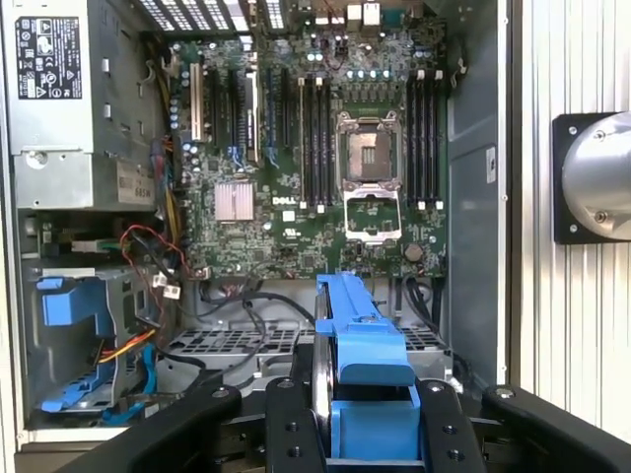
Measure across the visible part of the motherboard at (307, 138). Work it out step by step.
True span ≈ 29.9 cm
Edges: (306, 24), (310, 277)
Apparent span = √((310 - 306)² + (277 - 24)²) = 253 px
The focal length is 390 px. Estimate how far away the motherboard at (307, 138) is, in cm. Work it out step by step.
Depth = focal length × true span / apparent span = 390 × 29.9 / 253 = 46.1 cm
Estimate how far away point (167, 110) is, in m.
0.461
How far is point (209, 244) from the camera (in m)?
0.473
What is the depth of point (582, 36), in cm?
48.6
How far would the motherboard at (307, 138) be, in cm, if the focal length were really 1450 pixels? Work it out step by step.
Depth = focal length × true span / apparent span = 1450 × 29.9 / 253 = 171.4 cm
